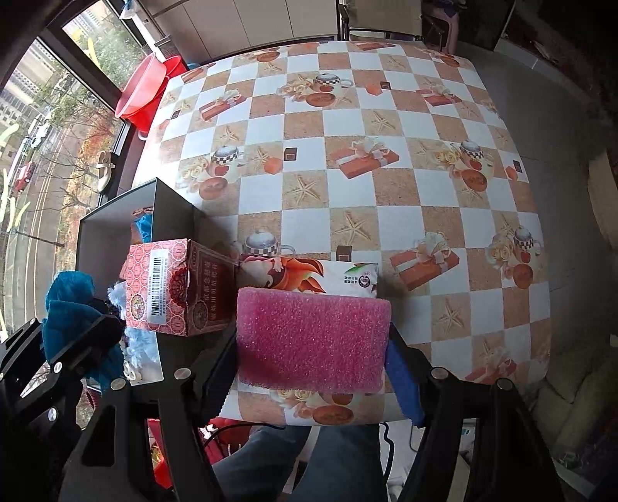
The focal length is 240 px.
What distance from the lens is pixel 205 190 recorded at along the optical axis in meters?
0.343

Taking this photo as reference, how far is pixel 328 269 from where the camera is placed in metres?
0.242

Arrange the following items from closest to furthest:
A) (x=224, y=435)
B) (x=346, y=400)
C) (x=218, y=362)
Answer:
(x=218, y=362) → (x=346, y=400) → (x=224, y=435)

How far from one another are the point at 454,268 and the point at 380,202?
0.140 m

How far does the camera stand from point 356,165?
32.5cm

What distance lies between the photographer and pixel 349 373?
9.6 centimetres

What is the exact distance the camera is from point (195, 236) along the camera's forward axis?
0.333 metres

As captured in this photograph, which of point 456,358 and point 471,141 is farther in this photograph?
point 471,141

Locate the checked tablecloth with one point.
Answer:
(348, 154)

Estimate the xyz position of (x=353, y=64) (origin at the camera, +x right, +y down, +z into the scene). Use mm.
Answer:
(86, -409, 356)

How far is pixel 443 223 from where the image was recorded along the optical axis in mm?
299

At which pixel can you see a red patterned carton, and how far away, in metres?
(170, 286), 0.165 metres

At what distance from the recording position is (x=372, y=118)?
335mm

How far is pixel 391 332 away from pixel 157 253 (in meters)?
0.185

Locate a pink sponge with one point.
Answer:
[313,340]

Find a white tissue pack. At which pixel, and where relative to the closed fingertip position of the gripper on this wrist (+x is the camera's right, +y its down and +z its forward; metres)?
[309,276], offset (-0.003, -0.024, 0.112)

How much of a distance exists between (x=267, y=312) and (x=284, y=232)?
9.01 inches

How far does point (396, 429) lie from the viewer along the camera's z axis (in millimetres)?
750

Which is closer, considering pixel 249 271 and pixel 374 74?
pixel 249 271

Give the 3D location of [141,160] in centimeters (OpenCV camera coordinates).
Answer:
(-36.1, -21.9, 37.4)

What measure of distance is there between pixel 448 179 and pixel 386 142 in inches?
4.48
